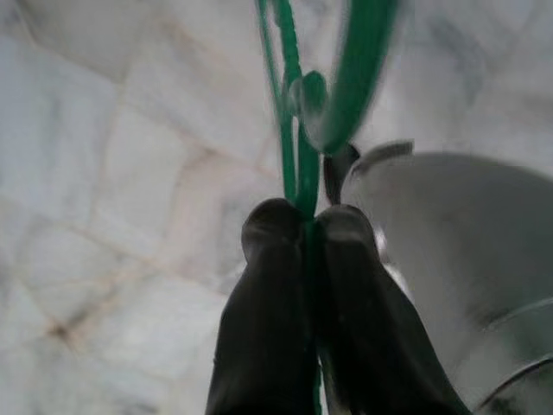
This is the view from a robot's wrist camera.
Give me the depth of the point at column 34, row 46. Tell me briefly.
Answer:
The z-distance from the camera to the point at column 34, row 46 is 60.1 cm.
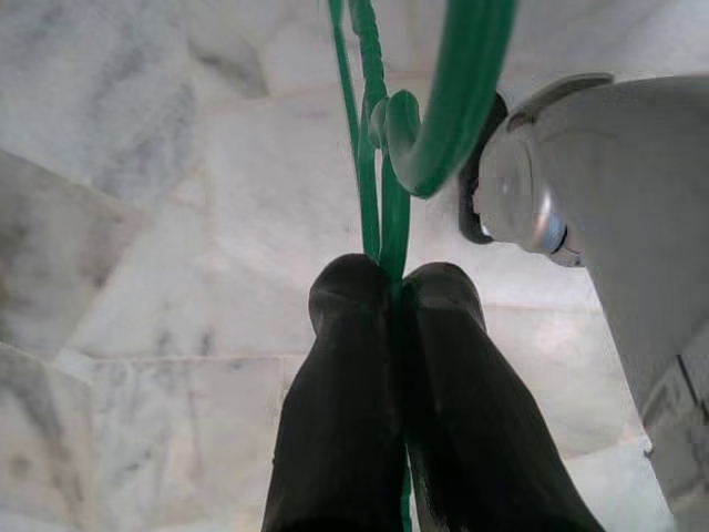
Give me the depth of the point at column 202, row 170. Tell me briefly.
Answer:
The z-distance from the camera to the point at column 202, row 170 is 62.8 cm.
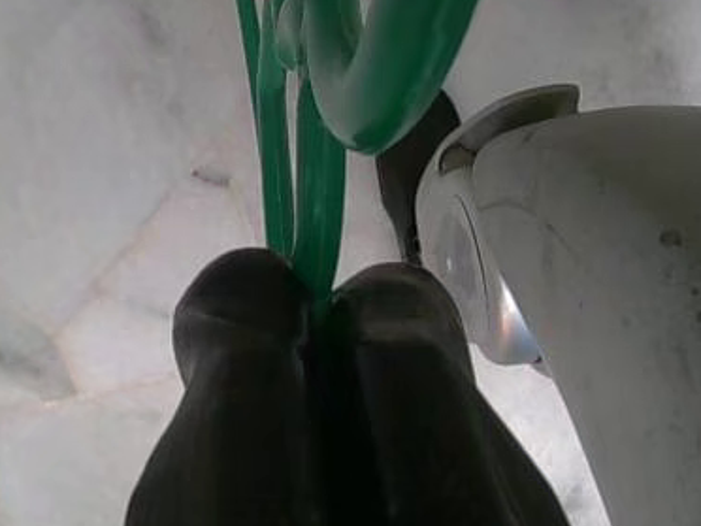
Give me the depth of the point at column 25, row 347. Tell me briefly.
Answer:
The z-distance from the camera to the point at column 25, row 347 is 64.2 cm.
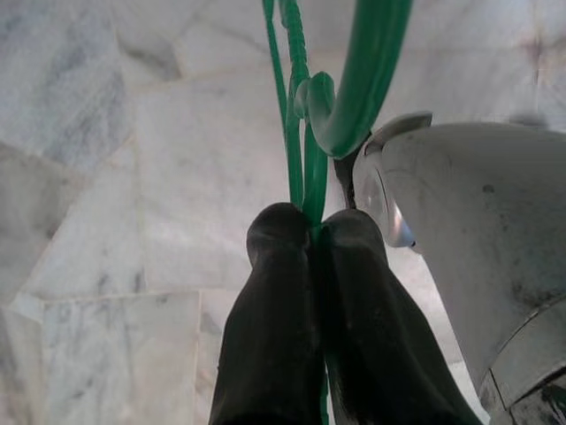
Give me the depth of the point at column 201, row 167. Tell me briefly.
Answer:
The z-distance from the camera to the point at column 201, row 167 is 63.8 cm.
